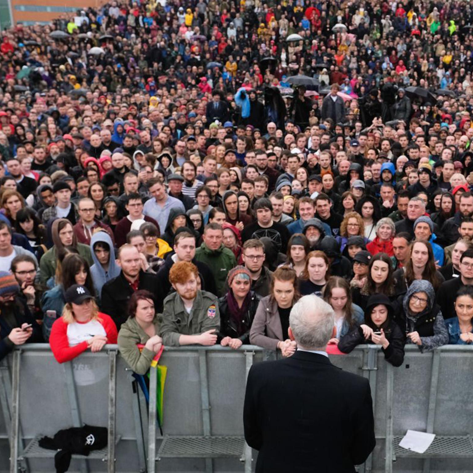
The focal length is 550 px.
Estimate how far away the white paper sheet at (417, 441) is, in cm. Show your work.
Edges: (403, 437), (430, 445)
Actual size ~ 22.6 cm
Apparent size = sqrt((430 - 403)**2 + (445 - 437)**2) = 28 px
Distance from the camera = focal length * actual size / apparent size = 550 * 22.6 / 28 = 443.9 cm
